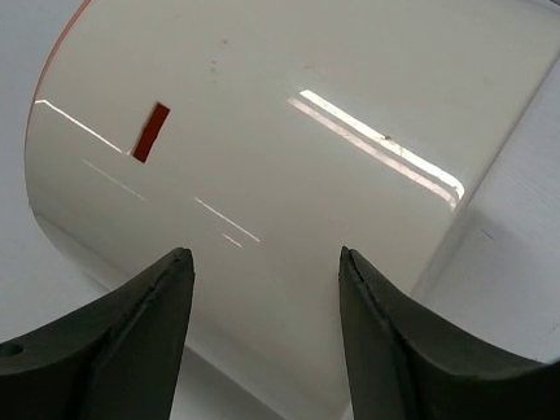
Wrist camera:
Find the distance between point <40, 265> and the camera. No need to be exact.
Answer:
441 mm
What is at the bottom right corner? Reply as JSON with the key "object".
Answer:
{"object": "black gripper finger"}
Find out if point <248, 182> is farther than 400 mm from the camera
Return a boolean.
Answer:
false
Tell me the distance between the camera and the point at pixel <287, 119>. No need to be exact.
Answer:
172 mm
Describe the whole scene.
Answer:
A large, glossy off-white object with a curved surface lies at an angle on a pale surface. It has a small dark red rectangular mark near its upper left and bright streaks of reflected light across it. Two black gripper fingers reach in from the bottom of the view.
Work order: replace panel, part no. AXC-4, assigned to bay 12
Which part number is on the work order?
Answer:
AXC-4
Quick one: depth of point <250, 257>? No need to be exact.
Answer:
176 mm
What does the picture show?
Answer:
The picture shows a smooth, curved off-white object on a pale surface, seen between two black gripper fingers.
